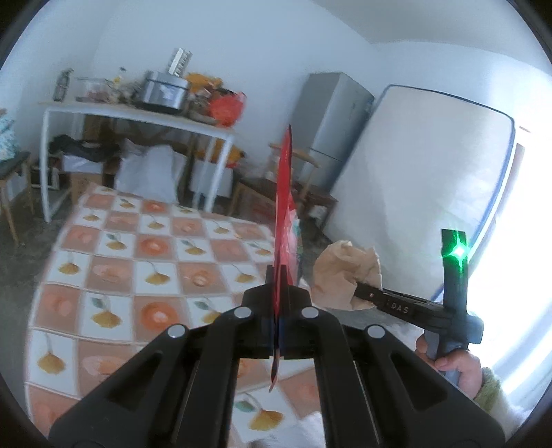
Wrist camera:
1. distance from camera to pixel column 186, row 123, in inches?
About 34 inches
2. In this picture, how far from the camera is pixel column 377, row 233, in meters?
About 1.66 meters
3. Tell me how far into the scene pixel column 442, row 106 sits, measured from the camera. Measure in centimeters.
About 125 centimeters
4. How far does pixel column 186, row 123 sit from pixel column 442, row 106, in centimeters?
About 202 centimeters
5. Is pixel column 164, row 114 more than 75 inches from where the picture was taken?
No
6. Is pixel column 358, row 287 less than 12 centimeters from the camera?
No
